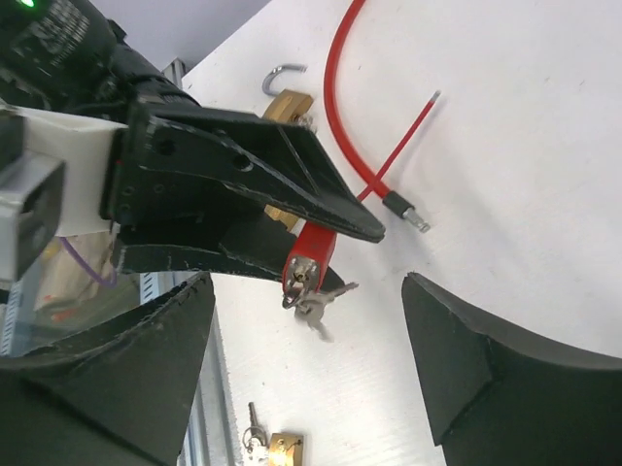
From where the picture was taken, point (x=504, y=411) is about 7.2 cm away.
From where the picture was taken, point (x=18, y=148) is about 13.7 cm away.
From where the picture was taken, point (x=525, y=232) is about 29.0 cm away.
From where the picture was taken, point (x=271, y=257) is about 20.9 cm away.
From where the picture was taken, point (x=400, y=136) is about 38.8 cm away.
